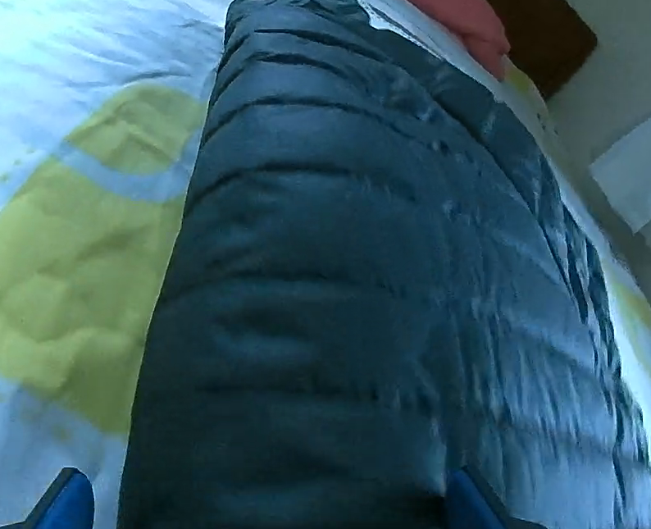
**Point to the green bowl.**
not visible

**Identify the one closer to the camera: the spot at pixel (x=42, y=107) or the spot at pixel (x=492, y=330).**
the spot at pixel (x=492, y=330)

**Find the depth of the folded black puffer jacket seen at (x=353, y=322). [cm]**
roughly 13 centimetres

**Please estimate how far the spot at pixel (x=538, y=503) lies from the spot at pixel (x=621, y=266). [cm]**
roughly 100 centimetres

